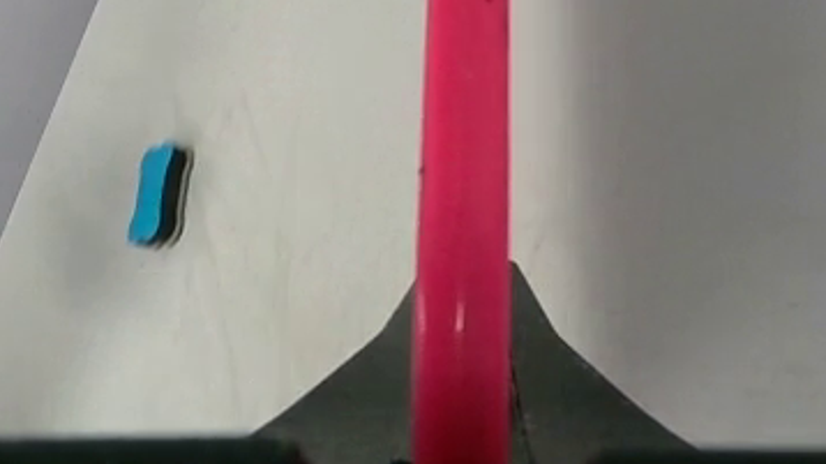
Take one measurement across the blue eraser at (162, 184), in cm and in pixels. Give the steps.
Real span ~ 7.2 cm
Opposite edges: (151, 245), (171, 143)
Span in pixels = sqrt((171 - 151)**2 + (245 - 143)**2) = 104 px
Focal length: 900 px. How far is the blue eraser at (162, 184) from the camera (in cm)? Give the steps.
Distance from the camera = focal length * real span / span in pixels = 900 * 7.2 / 104 = 62.3 cm
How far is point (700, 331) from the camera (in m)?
0.353
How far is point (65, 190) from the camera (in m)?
0.758
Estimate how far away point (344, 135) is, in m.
0.534
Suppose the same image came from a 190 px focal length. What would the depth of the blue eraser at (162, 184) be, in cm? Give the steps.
Distance from the camera = focal length * real span / span in pixels = 190 * 7.2 / 104 = 13.2 cm
